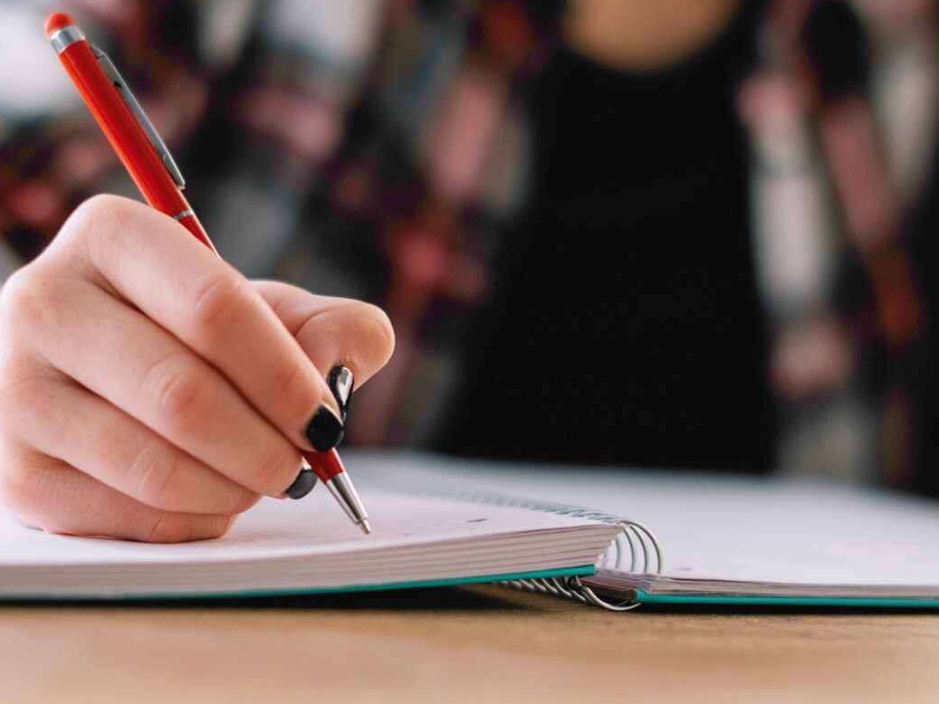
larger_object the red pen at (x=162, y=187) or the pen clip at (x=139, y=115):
the red pen
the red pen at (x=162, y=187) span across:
0.009 m
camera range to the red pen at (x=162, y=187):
0.266 m
